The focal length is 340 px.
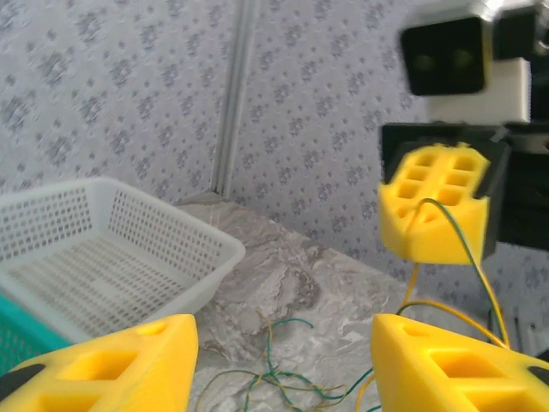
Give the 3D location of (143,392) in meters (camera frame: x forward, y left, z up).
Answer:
(0.062, 0.025, -0.035)

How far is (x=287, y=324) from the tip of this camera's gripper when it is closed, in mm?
470

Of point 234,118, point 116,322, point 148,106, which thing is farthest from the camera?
point 234,118

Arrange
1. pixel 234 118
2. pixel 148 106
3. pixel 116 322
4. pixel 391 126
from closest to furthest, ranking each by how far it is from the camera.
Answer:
pixel 391 126, pixel 116 322, pixel 148 106, pixel 234 118

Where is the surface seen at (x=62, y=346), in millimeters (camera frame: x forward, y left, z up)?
(305, 198, -128)

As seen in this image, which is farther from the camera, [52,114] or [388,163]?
[52,114]

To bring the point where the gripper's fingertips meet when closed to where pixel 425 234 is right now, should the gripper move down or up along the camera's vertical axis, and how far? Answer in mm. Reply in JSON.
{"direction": "up", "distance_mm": 23}

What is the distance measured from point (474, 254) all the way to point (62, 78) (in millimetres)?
603

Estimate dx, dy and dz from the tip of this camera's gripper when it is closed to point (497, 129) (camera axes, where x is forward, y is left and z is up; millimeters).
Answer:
(82, -114, 76)

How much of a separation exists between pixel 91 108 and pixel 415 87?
22.33 inches

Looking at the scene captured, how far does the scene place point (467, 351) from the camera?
0.070m

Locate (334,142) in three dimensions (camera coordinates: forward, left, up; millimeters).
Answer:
(782, -131, 150)

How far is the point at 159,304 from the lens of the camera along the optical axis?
508 millimetres

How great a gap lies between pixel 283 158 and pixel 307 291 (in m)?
0.372

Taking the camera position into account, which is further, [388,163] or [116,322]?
[116,322]

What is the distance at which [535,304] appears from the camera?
0.660 meters

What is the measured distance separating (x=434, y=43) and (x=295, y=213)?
2.396 feet

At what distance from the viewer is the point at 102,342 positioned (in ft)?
0.241

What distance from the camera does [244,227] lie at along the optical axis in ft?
2.562

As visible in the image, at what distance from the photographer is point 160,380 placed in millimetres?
70

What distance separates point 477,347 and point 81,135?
653 millimetres

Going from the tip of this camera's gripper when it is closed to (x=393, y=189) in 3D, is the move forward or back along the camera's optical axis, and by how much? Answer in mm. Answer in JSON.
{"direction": "forward", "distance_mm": 75}

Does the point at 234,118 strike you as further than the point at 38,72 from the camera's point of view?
Yes

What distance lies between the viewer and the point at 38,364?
6.5 centimetres

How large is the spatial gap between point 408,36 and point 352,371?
17.67 inches

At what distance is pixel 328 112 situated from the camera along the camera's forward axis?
769 mm

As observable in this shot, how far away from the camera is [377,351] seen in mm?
90
